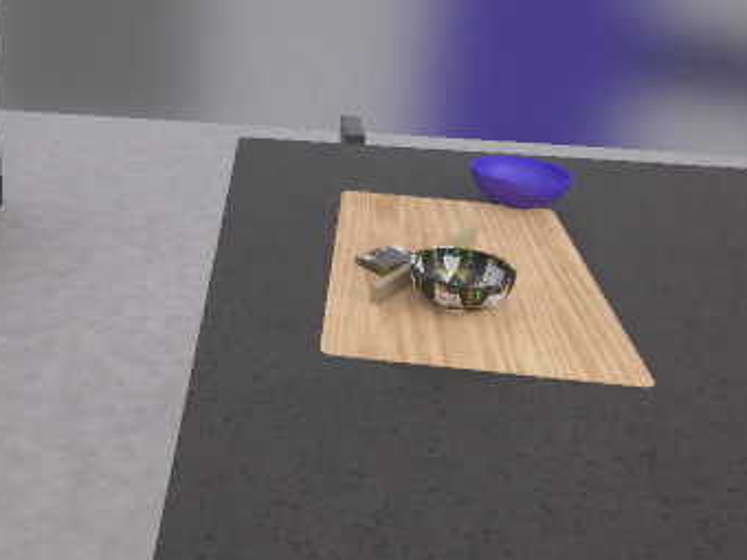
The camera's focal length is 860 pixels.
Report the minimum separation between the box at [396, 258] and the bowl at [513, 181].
About 231 millimetres.
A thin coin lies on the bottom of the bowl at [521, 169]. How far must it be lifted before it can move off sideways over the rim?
About 46 millimetres.
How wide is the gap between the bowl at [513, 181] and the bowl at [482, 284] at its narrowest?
About 261 millimetres.
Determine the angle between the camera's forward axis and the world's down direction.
About 67°.
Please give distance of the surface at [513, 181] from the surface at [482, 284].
About 287 millimetres.
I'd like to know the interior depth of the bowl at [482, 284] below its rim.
About 36 millimetres.
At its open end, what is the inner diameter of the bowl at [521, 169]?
About 134 millimetres.
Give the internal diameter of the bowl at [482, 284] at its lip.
About 97 millimetres.
